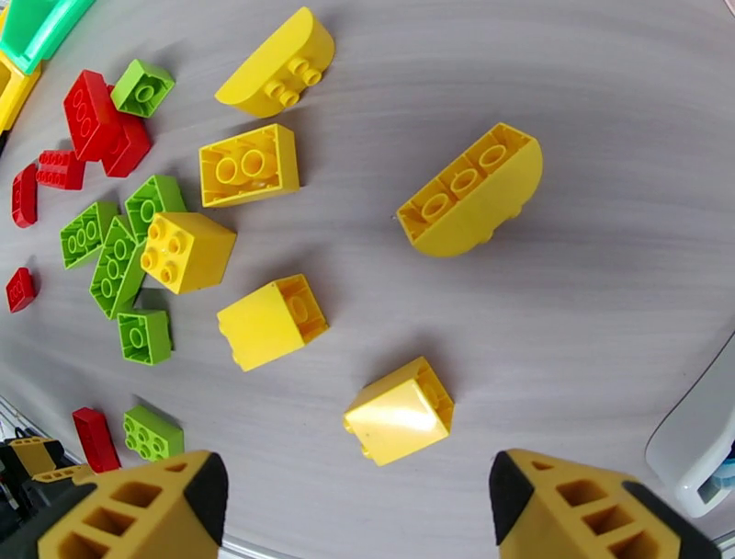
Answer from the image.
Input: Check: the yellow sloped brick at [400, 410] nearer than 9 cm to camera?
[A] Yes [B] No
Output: [B]
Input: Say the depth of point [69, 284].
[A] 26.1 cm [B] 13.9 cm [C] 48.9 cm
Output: [A]
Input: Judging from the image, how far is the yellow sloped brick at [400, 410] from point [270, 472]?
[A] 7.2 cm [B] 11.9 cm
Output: [B]
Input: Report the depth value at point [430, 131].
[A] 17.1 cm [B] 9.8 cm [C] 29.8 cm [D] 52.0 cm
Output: [A]
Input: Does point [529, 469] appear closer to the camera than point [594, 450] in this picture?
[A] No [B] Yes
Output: [B]
